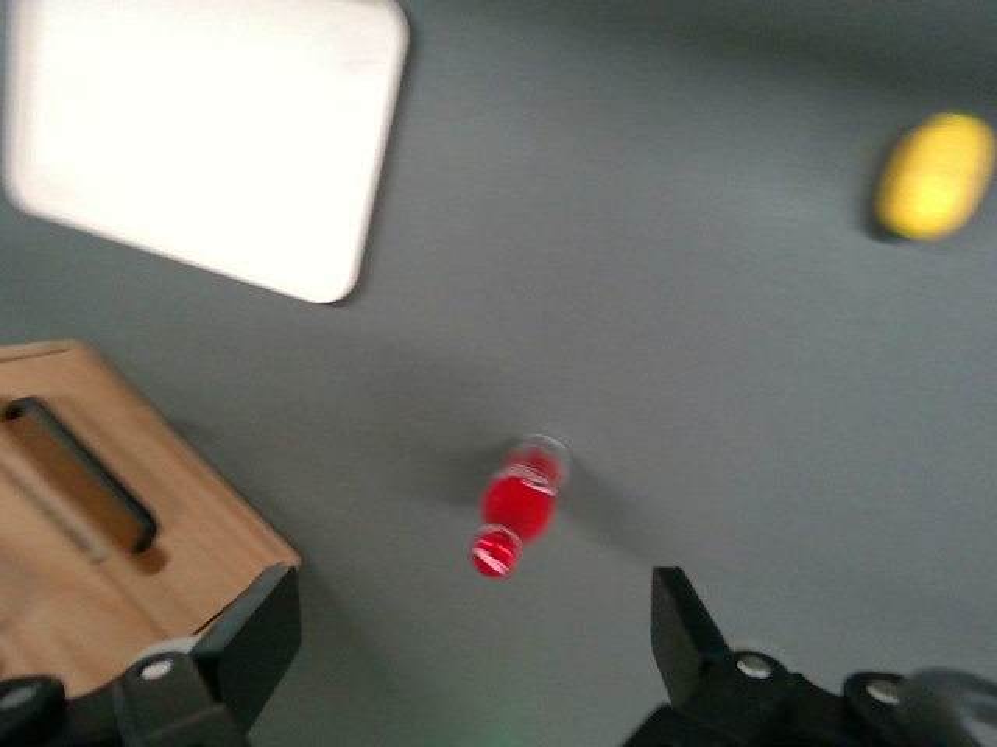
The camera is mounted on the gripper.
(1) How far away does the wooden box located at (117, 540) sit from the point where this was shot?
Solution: It's about 50.6 centimeters away.
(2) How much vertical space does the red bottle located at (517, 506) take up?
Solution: It's 19.1 centimeters tall.
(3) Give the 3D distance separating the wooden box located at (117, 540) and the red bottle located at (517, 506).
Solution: Estimated: 34.9 centimeters.
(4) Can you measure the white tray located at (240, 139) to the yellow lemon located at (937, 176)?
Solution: Around 57.3 centimeters, point to point.
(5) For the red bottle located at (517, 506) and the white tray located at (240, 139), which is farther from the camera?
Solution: The white tray, I'd say.
